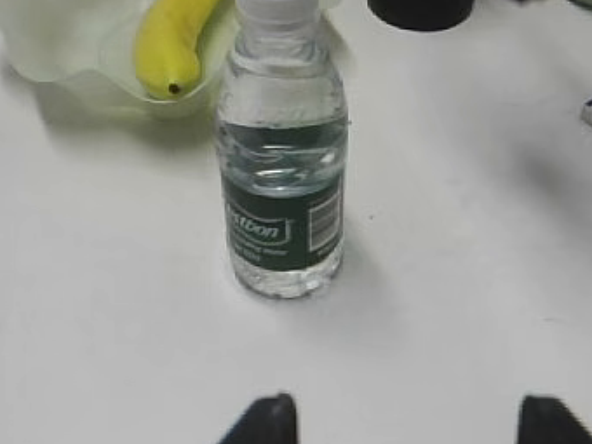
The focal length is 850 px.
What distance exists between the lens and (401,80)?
21.57 inches

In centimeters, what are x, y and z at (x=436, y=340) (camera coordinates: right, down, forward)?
(6.8, 5.8, 41.4)

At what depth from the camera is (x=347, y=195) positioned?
0.481 meters

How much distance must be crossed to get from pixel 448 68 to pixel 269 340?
23.9 cm

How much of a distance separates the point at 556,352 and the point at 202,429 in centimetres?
17.1

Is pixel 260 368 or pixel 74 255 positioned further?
pixel 74 255

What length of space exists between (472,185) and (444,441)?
0.536 ft

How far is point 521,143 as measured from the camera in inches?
19.95

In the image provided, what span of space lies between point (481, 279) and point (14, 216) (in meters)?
0.249

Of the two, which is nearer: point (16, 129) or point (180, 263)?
point (180, 263)

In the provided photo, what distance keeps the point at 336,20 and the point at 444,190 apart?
0.174 m

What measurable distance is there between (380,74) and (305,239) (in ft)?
0.639

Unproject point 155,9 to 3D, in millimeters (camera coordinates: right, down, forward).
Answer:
(-83, -127, 525)

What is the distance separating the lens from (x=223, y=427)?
0.387 m

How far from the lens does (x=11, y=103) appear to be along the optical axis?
1.760 ft

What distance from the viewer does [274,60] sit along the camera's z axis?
0.339 m

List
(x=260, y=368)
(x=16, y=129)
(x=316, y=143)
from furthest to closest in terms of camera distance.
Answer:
1. (x=16, y=129)
2. (x=260, y=368)
3. (x=316, y=143)

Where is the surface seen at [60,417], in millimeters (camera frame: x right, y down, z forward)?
(-103, 86, 394)

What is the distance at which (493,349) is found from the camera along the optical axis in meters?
0.410

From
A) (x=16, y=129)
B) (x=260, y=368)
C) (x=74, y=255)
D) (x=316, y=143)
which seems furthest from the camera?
(x=16, y=129)

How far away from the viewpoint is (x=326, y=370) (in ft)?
1.328

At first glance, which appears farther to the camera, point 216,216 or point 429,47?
point 429,47

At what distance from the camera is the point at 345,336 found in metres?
0.417
